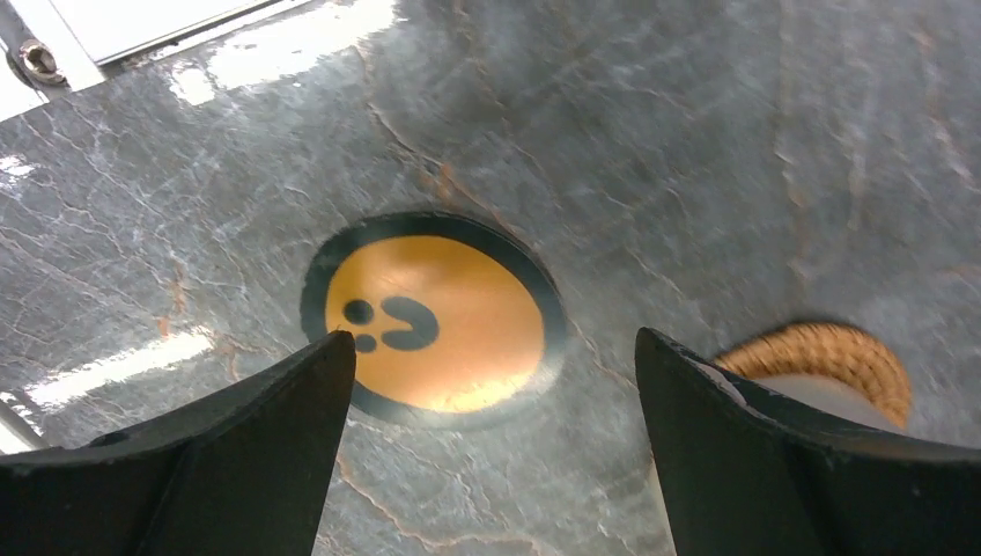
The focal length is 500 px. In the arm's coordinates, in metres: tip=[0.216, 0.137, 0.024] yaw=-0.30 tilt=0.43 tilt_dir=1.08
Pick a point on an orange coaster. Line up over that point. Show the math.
Orange coaster: pixel (816, 348)
Where the gripper would land: (487, 313)
Gap right in the picture ≈ 0.114 m
Gap up in the picture ≈ -0.016 m
Picture right, in the arm's axes = (cos(yaw), sin(yaw)) = (cos(-0.30), sin(-0.30)) = (0.955, -0.296)
Picture up, in the arm's axes = (-sin(yaw), cos(yaw)) = (0.296, 0.955)
Move = gap right × picture right + gap up × picture up = 0.114 × (0.955, -0.296) + (-0.016) × (0.296, 0.955) = (0.104, -0.049) m
New position = tip + move = (0.216, 0.137) + (0.104, -0.049) = (0.320, 0.088) m
Distance to move = √(0.104² + (-0.049)²) = 0.115 m
Lined up to begin with (within 0.02 m)? 0.115 ≥ 0.02, so no
